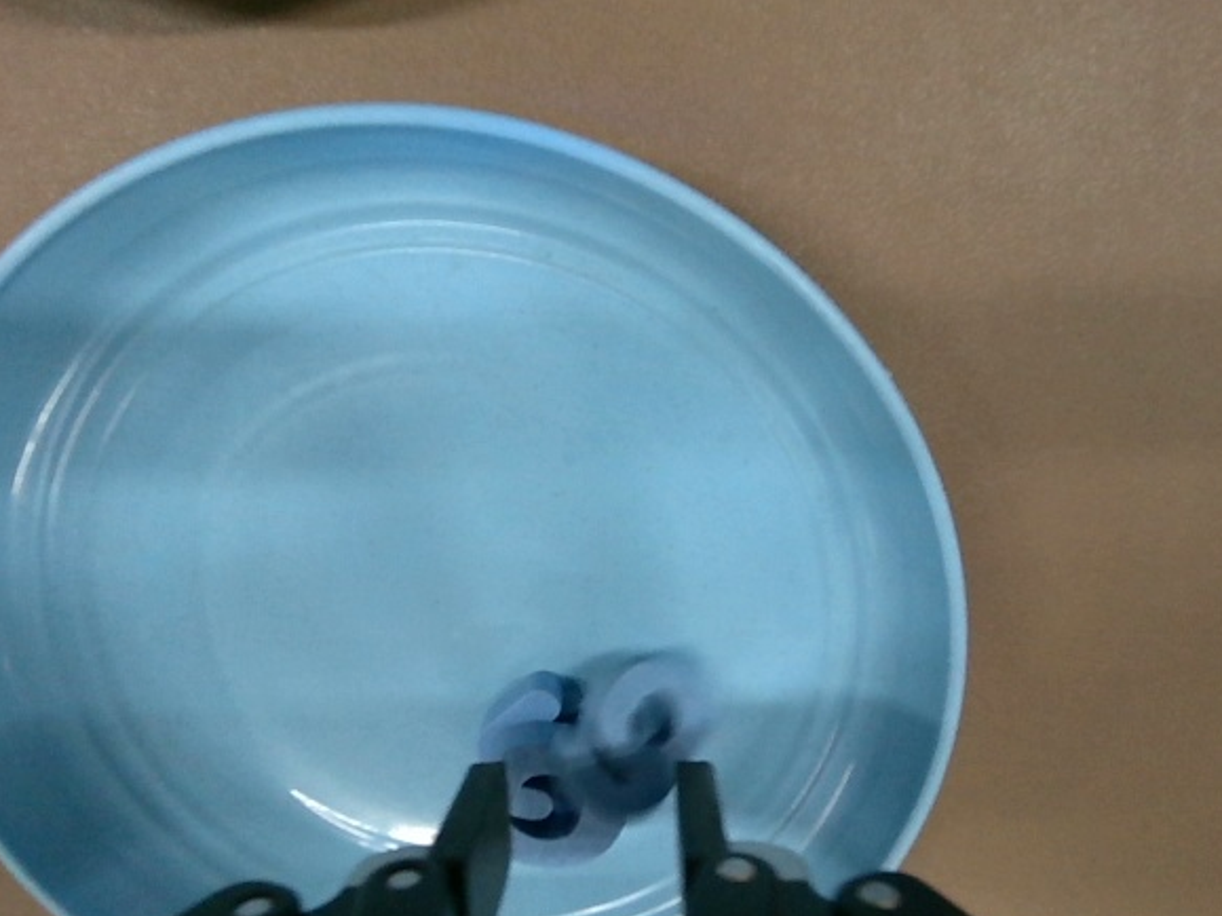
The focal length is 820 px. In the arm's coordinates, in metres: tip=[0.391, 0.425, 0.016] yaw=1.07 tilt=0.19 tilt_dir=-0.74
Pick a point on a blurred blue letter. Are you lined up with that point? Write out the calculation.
Blurred blue letter: at (598, 746)
Spot straight below the gripper: (590, 803)
Gap right in the image ~ 0.001 m
Gap up in the image ~ 0.010 m
Image right, in the arm's axes = (cos(yaw), sin(yaw)) = (cos(1.07), sin(1.07)) = (0.480, 0.877)
Image up, in the arm's axes = (-sin(yaw), cos(yaw)) = (-0.877, 0.480)
Move = gap right * image right + gap up * image up = 0.001 * (0.480, 0.877) + 0.010 * (-0.877, 0.480) = (-0.008, 0.006) m
New position = tip + move = (0.391, 0.425) + (-0.008, 0.006) = (0.383, 0.431) m
Length of the move = sqrt((-0.008)**2 + 0.006**2) = 0.010 m
Lined up (within 0.02 m)? 0.010 < 0.02, so yes
